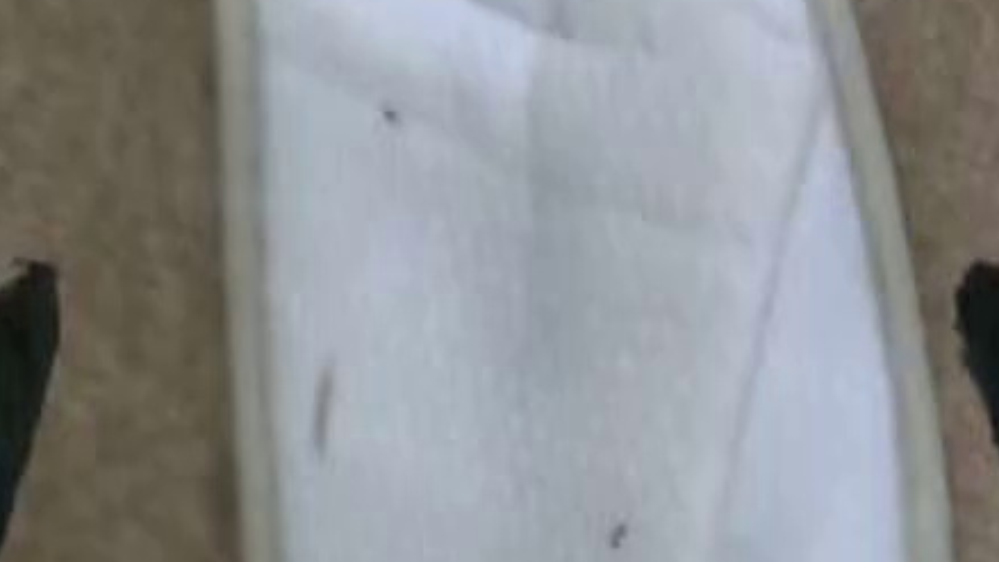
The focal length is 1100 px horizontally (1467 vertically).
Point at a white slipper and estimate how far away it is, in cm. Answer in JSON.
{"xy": [570, 242], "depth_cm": 18.6}
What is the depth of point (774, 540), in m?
0.184
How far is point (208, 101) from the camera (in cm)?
19.2
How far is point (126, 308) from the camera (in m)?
0.193
